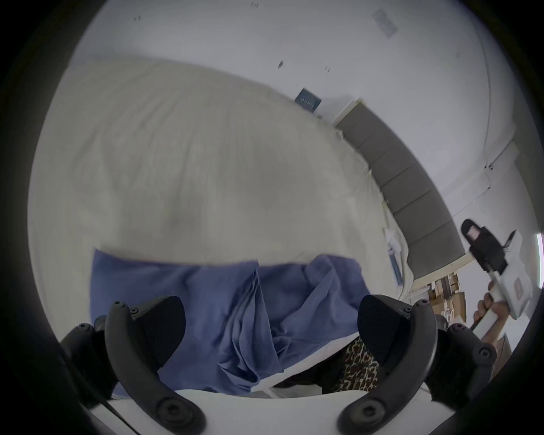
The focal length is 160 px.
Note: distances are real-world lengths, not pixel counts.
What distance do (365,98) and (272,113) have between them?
991mm

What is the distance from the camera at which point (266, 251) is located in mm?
249

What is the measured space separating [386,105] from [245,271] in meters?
1.626

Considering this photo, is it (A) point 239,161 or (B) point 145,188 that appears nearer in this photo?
(B) point 145,188

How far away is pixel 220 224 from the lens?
0.746 ft

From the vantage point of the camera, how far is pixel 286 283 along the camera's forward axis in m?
0.224

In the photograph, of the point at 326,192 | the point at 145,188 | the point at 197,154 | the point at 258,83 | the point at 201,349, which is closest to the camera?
the point at 201,349

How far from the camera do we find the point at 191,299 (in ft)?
0.498

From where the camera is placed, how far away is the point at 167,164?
0.702ft

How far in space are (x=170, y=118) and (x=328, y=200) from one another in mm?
441

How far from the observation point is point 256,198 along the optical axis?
0.939ft

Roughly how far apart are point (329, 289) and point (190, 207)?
0.235 m

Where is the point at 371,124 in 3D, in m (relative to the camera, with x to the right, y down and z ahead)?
(0.618, -0.585, 0.769)

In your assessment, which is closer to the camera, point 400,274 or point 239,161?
point 239,161

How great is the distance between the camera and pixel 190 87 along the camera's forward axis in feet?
1.148

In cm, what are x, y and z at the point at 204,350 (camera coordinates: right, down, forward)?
(-7.8, 15.3, 13.2)

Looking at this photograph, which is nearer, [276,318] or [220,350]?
[220,350]

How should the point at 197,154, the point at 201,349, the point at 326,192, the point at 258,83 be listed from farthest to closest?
the point at 258,83
the point at 326,192
the point at 197,154
the point at 201,349

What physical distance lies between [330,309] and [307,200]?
0.242 m

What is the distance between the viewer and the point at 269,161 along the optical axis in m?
0.356

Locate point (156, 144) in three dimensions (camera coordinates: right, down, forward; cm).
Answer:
(-20.3, -12.8, 21.5)

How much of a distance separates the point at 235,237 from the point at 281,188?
0.512 ft

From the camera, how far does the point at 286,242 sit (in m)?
0.279
